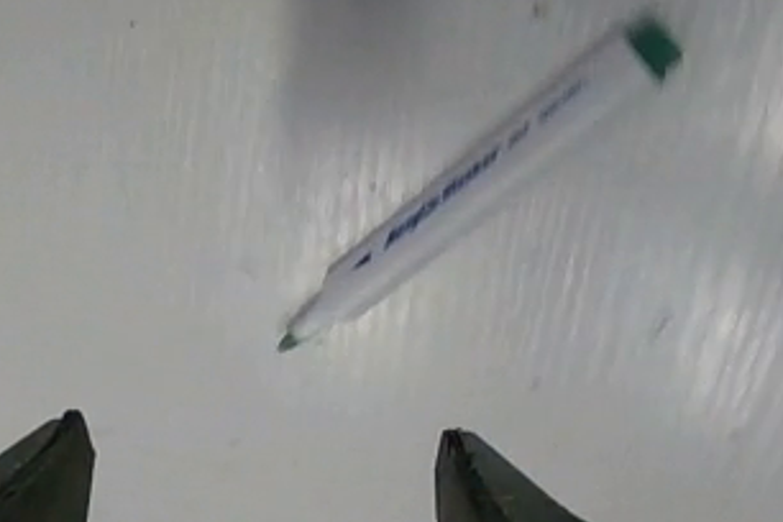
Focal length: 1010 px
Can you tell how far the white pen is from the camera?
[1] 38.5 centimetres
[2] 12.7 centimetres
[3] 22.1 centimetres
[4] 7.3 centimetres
3

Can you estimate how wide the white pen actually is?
1.4 centimetres.

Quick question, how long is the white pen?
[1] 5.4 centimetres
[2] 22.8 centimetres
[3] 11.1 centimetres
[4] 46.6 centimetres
3

